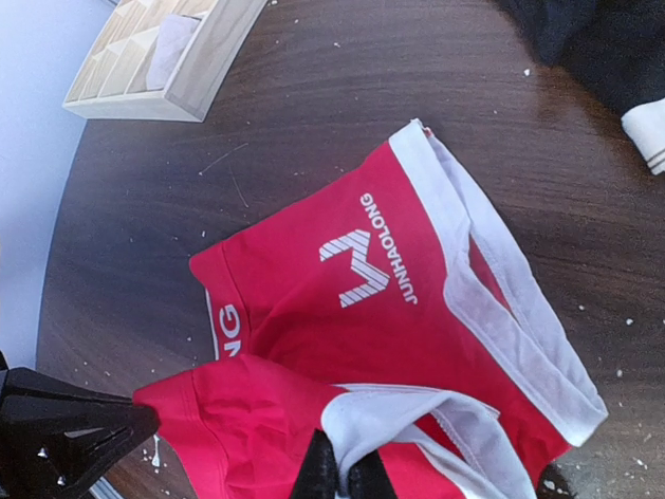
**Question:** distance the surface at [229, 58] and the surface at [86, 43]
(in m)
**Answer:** It comes to 0.409 meters.

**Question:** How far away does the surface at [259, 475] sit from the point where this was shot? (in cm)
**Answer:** About 14.8 centimeters from the camera.

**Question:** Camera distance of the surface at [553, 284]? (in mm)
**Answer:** The surface at [553, 284] sits about 153 millimeters away.

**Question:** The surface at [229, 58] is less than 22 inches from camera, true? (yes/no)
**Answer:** Yes.

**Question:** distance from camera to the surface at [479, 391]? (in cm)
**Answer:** About 15.2 centimeters.

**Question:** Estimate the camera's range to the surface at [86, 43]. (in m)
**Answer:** It's roughly 0.450 meters from the lens.

